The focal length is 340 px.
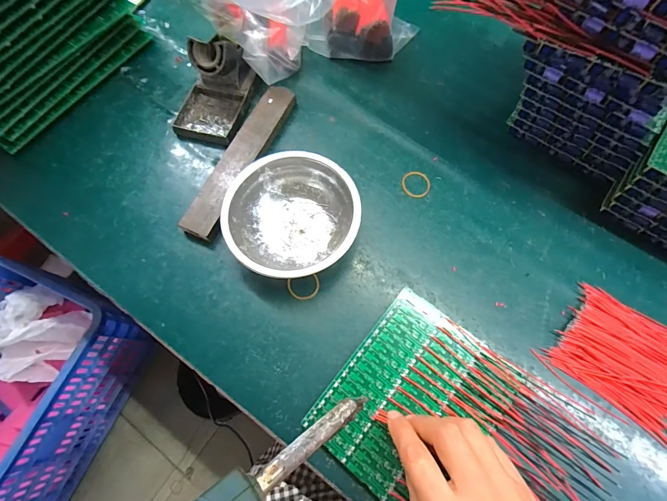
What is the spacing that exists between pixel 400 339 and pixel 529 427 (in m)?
0.124

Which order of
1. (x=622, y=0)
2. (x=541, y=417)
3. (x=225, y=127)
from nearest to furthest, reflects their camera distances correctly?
(x=622, y=0) → (x=541, y=417) → (x=225, y=127)

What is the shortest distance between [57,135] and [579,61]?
0.534m

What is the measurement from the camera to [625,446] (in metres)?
0.278

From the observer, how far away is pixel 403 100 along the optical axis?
40.8 cm

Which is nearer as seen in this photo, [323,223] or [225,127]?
[323,223]

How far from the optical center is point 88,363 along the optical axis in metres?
0.728

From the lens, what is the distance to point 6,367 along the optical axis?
772 millimetres

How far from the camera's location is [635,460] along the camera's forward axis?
27.4cm

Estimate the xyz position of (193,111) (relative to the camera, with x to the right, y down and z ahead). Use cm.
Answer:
(-16.6, -16.5, 40.3)

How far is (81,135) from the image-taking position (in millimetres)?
400

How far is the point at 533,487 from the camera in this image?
0.880ft

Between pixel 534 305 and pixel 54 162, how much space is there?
540mm

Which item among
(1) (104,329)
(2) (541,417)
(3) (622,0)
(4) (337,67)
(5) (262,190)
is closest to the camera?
(3) (622,0)

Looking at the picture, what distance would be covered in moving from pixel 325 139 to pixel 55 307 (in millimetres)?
919

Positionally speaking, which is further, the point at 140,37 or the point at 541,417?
the point at 140,37

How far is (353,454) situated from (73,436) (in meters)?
0.833

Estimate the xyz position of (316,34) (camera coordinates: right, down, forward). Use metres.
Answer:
(-0.022, -0.280, 0.440)

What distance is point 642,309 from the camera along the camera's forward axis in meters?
0.321

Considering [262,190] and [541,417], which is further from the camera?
[262,190]

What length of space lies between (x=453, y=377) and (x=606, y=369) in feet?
0.440

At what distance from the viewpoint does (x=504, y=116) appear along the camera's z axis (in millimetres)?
392

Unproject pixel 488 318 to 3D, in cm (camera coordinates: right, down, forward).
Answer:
(14.6, 6.4, 31.9)
